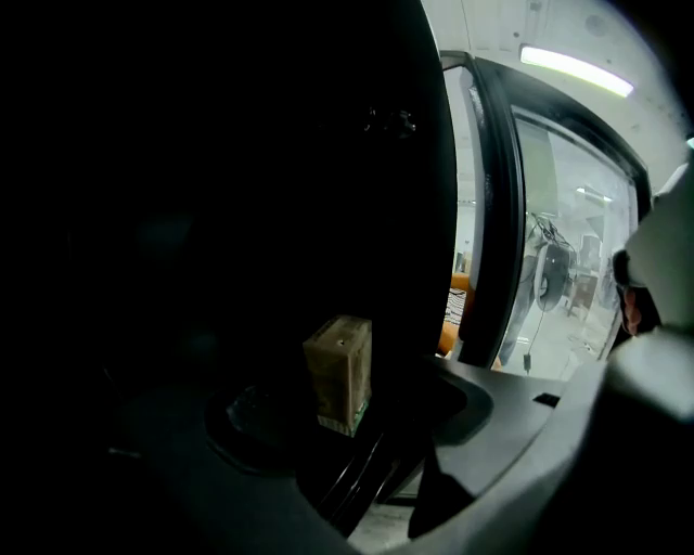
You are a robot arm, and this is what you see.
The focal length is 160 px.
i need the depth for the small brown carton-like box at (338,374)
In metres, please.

0.082

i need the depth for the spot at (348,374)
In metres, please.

0.082

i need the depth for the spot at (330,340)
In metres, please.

0.089

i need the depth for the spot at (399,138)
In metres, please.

0.110

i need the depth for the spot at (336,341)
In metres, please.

0.088

